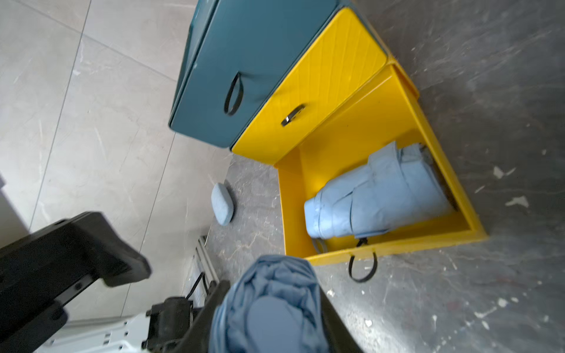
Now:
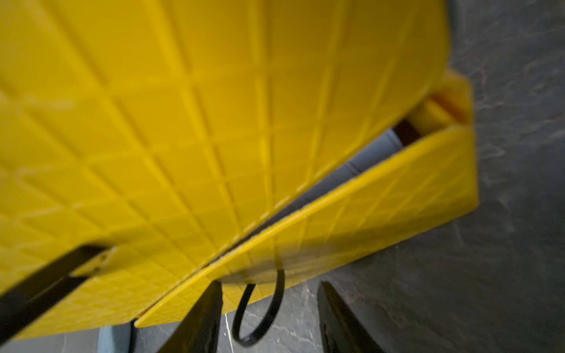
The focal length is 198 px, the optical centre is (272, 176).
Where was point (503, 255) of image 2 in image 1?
[429, 117]
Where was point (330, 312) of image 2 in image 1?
on the gripper
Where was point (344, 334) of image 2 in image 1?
on the gripper
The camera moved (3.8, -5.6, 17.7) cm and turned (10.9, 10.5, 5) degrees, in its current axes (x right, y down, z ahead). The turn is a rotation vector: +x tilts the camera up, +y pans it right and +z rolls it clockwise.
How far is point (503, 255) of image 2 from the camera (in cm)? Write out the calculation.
Same point in image 1: (429, 117)
Lens distortion: small, but non-square pixels can throw off triangulation
Estimated depth ≈ 7.4 cm
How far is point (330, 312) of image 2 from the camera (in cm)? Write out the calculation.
Same point in image 1: it moves with the camera, so can't triangulate
Estimated depth ≈ 7.8 cm
